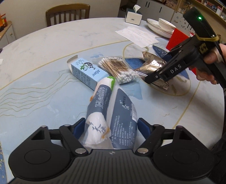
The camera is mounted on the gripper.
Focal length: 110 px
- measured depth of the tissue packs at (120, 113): 5.5 inches
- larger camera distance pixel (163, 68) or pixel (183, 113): Pixel (183, 113)
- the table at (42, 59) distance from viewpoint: 9.1 inches
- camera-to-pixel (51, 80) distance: 7.8 inches
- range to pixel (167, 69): 6.1 inches
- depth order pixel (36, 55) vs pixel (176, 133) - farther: Pixel (36, 55)
